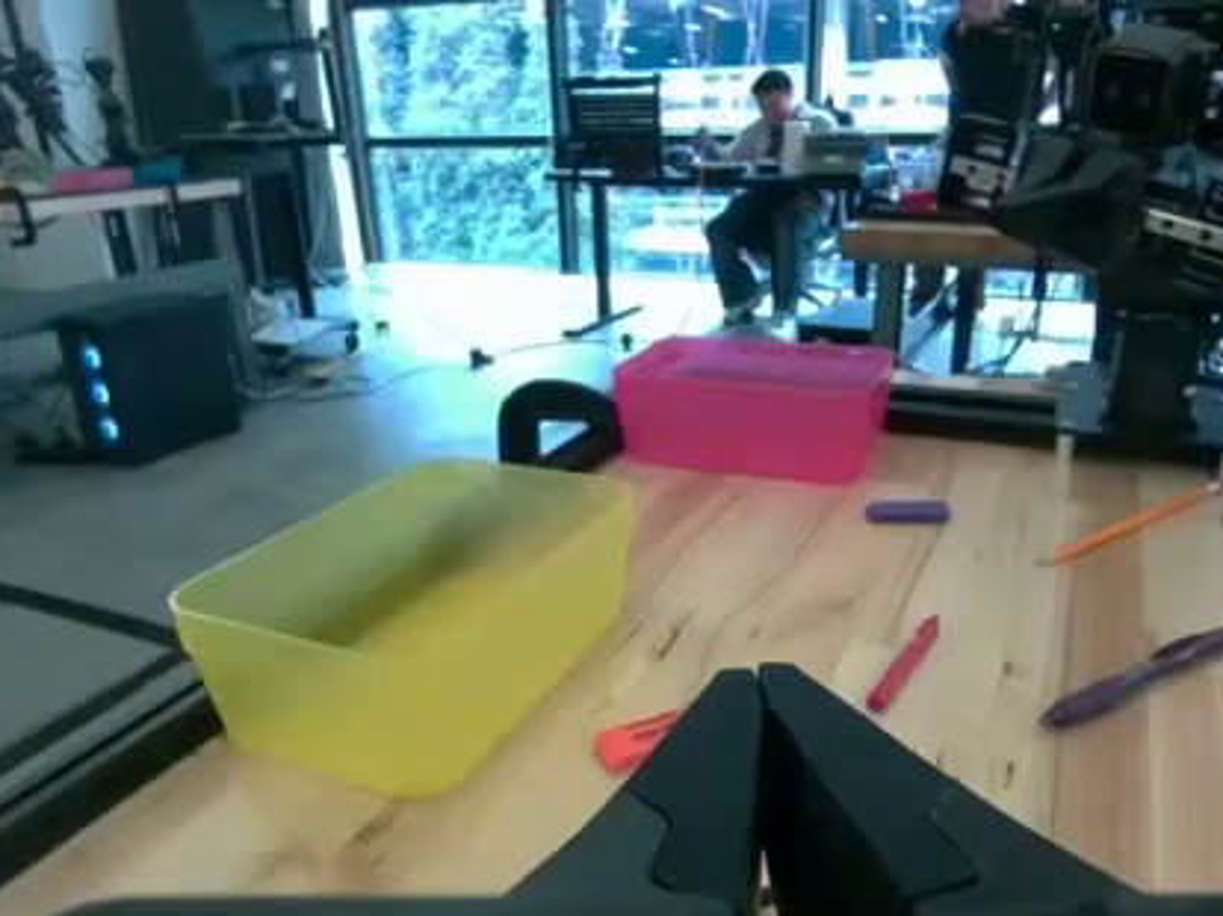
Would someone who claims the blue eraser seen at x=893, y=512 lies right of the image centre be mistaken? No.
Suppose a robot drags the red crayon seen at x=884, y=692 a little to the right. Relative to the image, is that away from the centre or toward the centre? Away from the centre.
